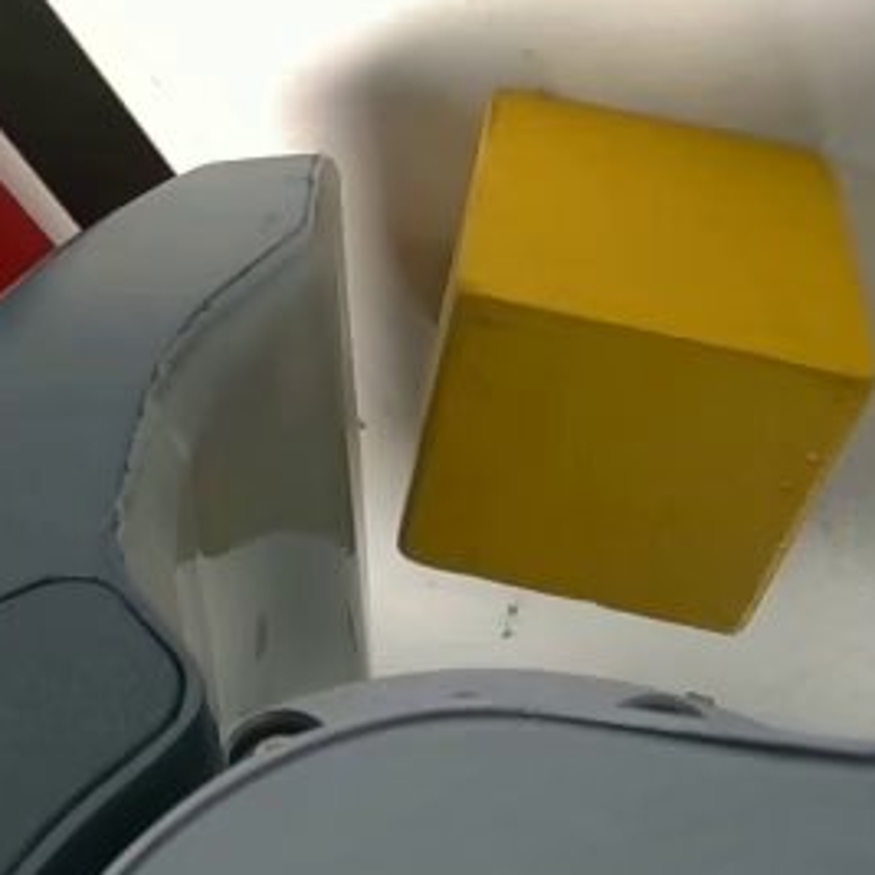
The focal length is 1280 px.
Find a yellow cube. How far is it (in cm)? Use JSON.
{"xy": [650, 391], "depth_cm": 12.1}
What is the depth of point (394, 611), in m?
0.21
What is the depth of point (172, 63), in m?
0.16
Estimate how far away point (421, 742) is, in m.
0.06
